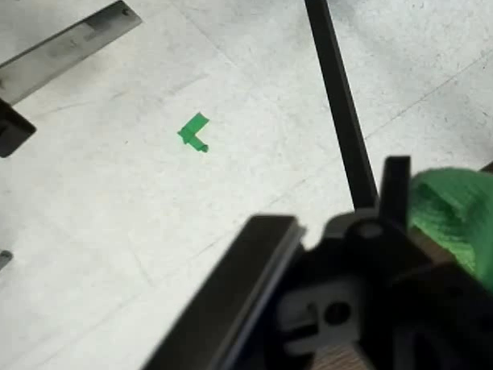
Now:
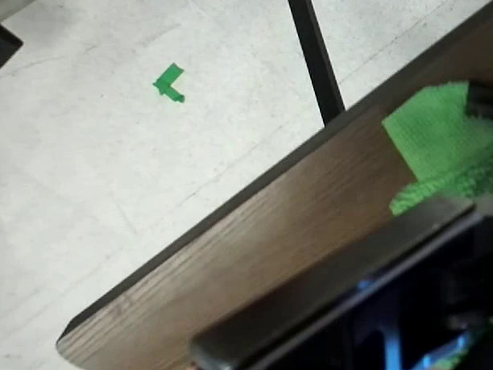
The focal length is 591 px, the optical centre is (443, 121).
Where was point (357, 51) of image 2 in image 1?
[385, 107]
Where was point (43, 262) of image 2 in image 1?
[56, 307]
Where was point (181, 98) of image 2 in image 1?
[205, 148]
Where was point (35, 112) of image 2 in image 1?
[58, 156]
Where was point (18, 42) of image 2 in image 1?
[32, 128]
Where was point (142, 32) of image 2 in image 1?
[170, 81]
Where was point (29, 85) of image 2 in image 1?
[55, 130]
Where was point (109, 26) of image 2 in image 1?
[137, 74]
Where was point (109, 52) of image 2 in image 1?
[136, 100]
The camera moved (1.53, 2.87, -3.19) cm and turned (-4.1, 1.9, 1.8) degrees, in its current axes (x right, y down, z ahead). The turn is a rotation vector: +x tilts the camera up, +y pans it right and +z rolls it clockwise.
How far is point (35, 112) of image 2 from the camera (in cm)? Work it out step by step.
In image 1: (58, 156)
Lens distortion: small
Corrected for the turn = (58, 156) rotated by (4.1, -1.9, -1.8) degrees = (31, 127)
Shift in y = 127 - 112 = 15 px
Pixels from centre = 127 - 121 = 6 px
Depth = (focal length · move down - pixels from centre · move ahead) / shift = (591 · 2.87 - 6 · (-3.19)) / 15 = (1696.17 - (-19.14)) / 15 = 1715.31 / 15 = 114.4 cm
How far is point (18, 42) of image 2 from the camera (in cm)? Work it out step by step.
In image 1: (32, 128)
Lens distortion: small
Corrected for the turn = (32, 128) rotated by (4.1, -1.9, -1.8) degrees = (2, 99)
Shift in y = 99 - 42 = 57 px
Pixels from centre = 99 - 121 = -22 px
Depth = (focal length · move down - pixels from centre · move ahead) / shift = (591 · 2.87 - (-22) · (-3.19)) / 57 = (1696.17 - 70.18) / 57 = 1625.99 / 57 = 28.5 cm
